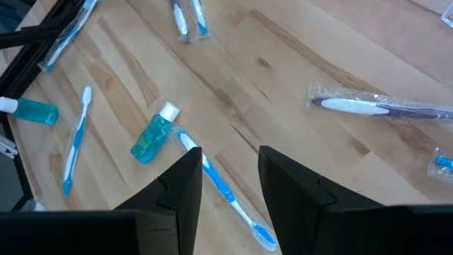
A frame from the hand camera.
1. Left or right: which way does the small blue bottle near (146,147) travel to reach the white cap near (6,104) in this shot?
left
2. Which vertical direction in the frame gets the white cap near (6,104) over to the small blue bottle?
down
